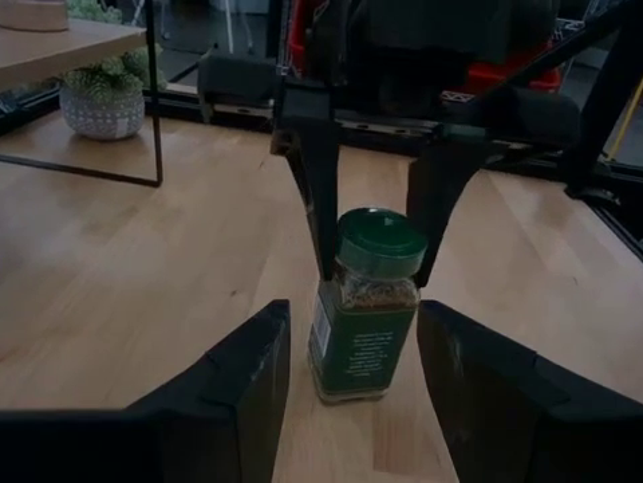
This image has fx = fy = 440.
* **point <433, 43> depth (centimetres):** 15.0
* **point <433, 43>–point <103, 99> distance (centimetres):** 43.6
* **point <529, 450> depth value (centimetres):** 6.1
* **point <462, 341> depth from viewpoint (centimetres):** 8.2
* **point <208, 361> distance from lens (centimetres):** 7.2
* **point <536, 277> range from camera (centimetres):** 39.1
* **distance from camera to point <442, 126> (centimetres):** 21.0
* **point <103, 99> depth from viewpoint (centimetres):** 47.4
